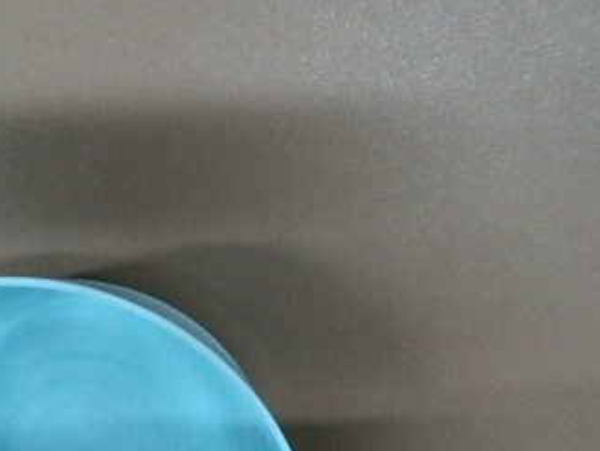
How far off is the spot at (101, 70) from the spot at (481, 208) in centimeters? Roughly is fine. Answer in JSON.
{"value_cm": 10}

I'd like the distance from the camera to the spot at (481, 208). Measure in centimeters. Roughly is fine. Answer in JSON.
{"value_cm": 18}

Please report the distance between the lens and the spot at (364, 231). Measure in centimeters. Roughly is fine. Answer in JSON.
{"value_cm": 18}

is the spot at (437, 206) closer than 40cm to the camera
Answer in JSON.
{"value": true}

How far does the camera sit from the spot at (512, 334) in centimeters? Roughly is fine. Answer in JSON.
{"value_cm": 18}

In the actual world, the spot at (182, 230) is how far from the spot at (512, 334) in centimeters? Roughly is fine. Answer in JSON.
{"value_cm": 9}

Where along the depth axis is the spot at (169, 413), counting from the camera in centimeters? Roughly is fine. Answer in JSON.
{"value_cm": 19}

